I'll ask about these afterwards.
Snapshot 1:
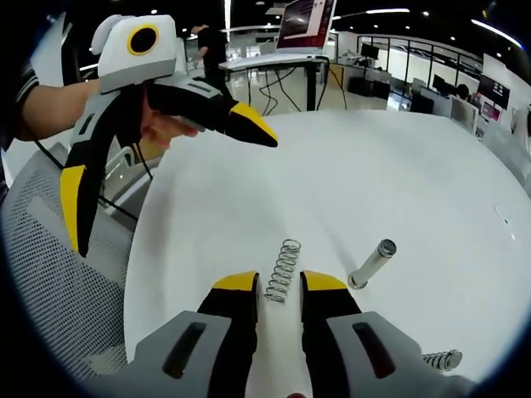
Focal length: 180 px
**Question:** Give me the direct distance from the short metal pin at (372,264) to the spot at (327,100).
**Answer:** 3772 millimeters

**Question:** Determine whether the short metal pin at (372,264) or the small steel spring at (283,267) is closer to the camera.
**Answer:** the short metal pin

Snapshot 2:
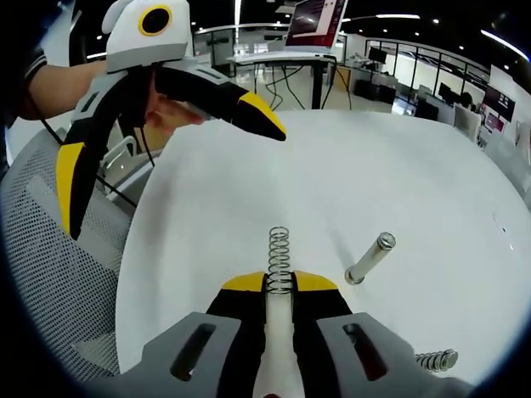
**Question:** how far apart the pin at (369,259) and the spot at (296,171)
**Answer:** 153 millimeters

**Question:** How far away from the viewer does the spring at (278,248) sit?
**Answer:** 149 millimeters

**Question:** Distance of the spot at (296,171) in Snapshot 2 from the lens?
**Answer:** 226 millimeters

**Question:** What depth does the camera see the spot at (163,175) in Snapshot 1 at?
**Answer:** 259 millimeters

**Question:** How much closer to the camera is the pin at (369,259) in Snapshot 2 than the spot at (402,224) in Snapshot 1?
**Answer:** 56 millimeters

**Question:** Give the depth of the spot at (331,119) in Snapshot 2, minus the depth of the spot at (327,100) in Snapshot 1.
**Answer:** -2703 millimeters

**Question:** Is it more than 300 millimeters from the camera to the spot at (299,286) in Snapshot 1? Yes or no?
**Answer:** no

